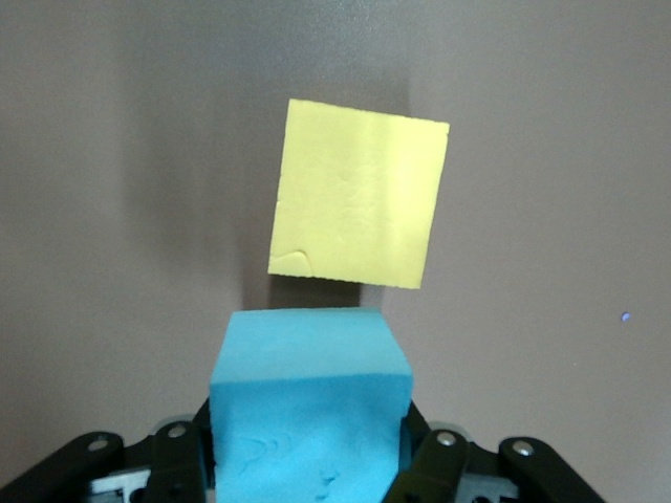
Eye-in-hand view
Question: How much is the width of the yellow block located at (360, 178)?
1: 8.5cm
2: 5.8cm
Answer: 2

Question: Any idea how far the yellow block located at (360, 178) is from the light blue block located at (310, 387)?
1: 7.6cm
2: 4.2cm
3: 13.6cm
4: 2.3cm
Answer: 1

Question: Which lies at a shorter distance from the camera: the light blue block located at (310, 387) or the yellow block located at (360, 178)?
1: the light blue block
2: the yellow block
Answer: 1

